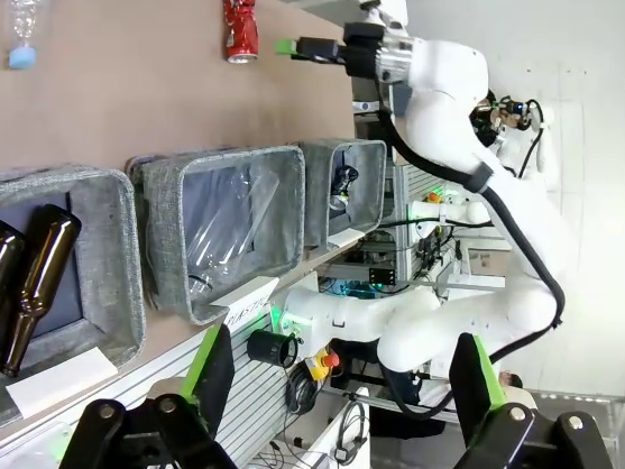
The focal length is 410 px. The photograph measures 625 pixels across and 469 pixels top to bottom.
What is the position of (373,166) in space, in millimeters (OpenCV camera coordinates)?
(153, -172, 1011)

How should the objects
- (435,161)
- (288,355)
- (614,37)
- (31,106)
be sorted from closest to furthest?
(31,106)
(435,161)
(288,355)
(614,37)

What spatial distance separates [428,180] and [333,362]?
4.662 ft

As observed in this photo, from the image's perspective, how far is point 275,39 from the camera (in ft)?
2.506

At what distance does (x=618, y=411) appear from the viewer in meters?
2.854

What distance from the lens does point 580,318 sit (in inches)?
117.49

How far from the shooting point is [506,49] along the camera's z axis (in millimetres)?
2825

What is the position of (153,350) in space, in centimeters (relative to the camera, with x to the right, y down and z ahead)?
(-24.1, 17.5, 56.6)

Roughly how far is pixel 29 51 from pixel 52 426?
0.548 metres

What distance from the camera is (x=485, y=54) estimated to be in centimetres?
292.1

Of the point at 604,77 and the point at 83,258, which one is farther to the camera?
the point at 604,77

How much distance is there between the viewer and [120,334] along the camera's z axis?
0.463m

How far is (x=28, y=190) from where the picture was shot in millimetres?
339

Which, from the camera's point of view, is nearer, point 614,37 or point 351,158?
point 351,158

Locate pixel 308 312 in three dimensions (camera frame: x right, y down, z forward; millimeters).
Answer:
(-12, 201, 1038)

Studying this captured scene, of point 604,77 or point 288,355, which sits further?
point 604,77

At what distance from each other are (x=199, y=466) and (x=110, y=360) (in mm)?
412

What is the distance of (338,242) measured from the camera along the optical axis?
34.49 inches

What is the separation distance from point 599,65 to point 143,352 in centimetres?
352.7

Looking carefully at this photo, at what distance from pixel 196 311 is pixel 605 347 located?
12.327 ft

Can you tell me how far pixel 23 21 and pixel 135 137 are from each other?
23.2 centimetres

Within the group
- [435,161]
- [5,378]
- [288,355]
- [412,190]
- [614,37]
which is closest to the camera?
[5,378]

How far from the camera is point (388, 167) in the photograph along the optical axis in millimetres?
1985
